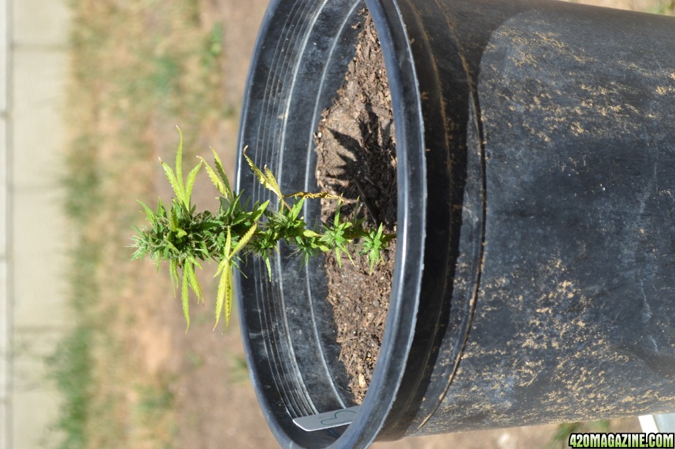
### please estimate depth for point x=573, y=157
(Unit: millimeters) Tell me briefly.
The depth of point x=573, y=157 is 616 millimeters.

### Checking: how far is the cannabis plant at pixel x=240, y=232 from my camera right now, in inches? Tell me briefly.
The cannabis plant at pixel x=240, y=232 has a depth from the camera of 25.6 inches.

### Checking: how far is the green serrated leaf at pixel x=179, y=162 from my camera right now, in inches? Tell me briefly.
The green serrated leaf at pixel x=179, y=162 is at a depth of 24.8 inches.

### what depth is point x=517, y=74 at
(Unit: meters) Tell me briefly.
From where the picture was taken, point x=517, y=74 is about 0.630 meters away.

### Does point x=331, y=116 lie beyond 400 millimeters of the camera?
yes

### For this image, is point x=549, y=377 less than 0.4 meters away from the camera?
no

